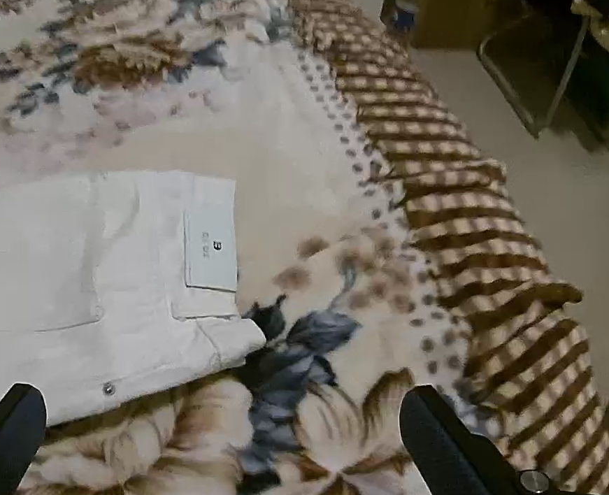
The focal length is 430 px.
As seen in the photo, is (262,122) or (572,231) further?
(572,231)

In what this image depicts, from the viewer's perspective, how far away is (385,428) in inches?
10.33

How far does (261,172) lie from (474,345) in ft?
0.733

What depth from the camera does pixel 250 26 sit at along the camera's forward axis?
51.6cm

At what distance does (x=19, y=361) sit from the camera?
21.5 cm

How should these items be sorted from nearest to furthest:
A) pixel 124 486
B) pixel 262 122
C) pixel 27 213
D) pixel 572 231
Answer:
pixel 124 486, pixel 27 213, pixel 262 122, pixel 572 231

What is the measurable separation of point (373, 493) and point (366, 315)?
12.2cm

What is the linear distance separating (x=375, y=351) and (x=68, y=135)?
13.21 inches

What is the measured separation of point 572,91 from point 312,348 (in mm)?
2129

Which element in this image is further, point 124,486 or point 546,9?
point 546,9

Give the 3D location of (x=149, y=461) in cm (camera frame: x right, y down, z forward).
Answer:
(-8.7, 12.7, 22.0)

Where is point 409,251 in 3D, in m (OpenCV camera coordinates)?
(0.085, 0.003, 0.340)

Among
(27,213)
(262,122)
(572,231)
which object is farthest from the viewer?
(572,231)

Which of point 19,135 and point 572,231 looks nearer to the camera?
point 19,135

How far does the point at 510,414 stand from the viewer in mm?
291

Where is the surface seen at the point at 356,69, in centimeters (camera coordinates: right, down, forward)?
(6.9, -21.2, 48.6)

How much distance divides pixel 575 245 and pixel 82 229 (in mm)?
1425

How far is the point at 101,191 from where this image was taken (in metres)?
0.322

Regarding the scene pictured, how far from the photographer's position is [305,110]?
0.421m

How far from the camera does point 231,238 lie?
1.041 feet

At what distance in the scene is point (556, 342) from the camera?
0.335 metres

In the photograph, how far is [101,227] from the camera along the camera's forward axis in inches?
11.81
